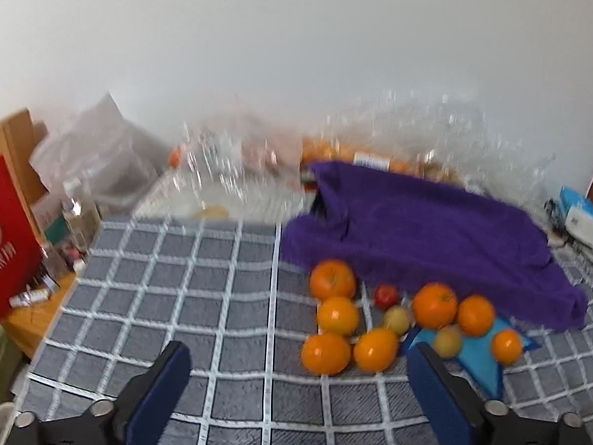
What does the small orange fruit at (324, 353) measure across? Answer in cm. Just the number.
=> 3.7
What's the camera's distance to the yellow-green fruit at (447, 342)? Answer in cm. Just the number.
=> 22.2
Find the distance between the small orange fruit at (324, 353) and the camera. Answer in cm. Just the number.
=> 20.8
